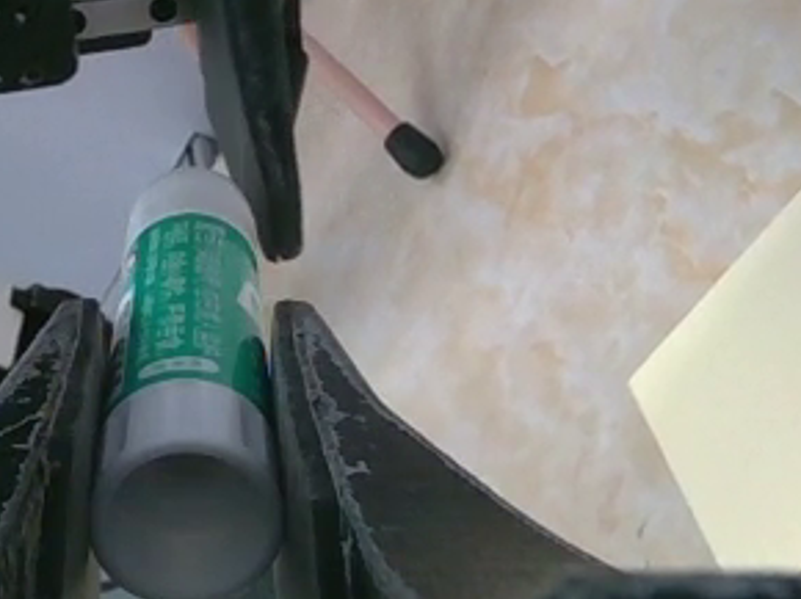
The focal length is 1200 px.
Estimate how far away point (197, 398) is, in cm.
12.0
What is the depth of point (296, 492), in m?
0.09
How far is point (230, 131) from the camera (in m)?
0.21
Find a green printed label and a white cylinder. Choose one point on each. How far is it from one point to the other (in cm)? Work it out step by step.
Green printed label: pixel (191, 324), depth ~ 13.5 cm
White cylinder: pixel (183, 498), depth ~ 11.4 cm
Difference in the image plane ~ 1.4 cm
Depth difference = 13.5 - 11.4 = 2.1 cm
Total distance = sqrt(difference in the image plane**2 + depth difference**2) = sqrt(1.4**2 + 2.1**2) = 2.5 cm
